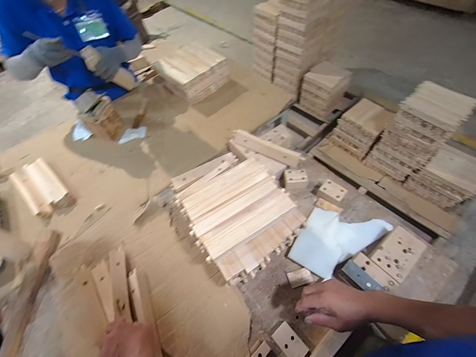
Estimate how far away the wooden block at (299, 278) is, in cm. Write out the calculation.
Opposite edges: (289, 284), (315, 276)
True size ≈ 7.7 cm
Size in the image = sqrt((315 - 289)^2 + (284 - 276)^2) = 27 px
Focal length ≈ 220 px
Depth = focal length * true size / size in the image = 220 * 7.7 / 27 = 62.7 cm
